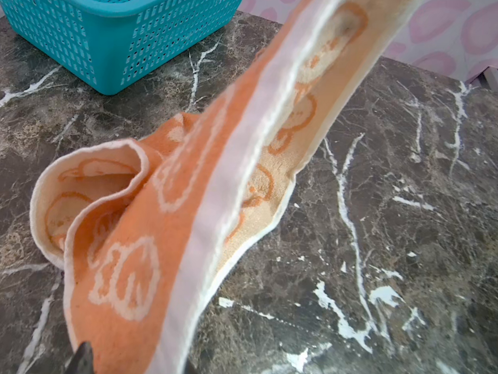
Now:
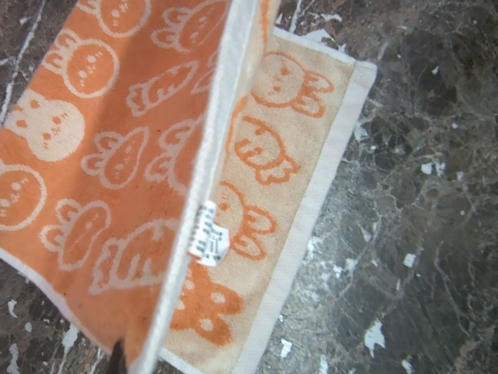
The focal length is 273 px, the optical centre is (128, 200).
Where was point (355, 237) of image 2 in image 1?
out of view
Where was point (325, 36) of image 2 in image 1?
[393, 294]
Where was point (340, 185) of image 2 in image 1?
out of view
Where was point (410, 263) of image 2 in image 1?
out of view
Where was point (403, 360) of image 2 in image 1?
out of view
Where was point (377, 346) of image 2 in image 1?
out of view
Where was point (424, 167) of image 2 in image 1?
out of view
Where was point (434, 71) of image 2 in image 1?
out of view
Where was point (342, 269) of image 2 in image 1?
out of view
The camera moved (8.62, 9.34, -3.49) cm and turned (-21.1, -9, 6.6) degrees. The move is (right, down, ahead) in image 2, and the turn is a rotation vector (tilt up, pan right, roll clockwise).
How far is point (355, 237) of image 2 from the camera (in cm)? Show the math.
Match in image 1: out of view, so can't triangulate
Estimated depth ≈ 19.0 cm
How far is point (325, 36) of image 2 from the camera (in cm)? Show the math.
Match in image 1: (393, 294)
Lens distortion: small, but non-square pixels can throw off triangulation
Estimated depth ≈ 22.4 cm
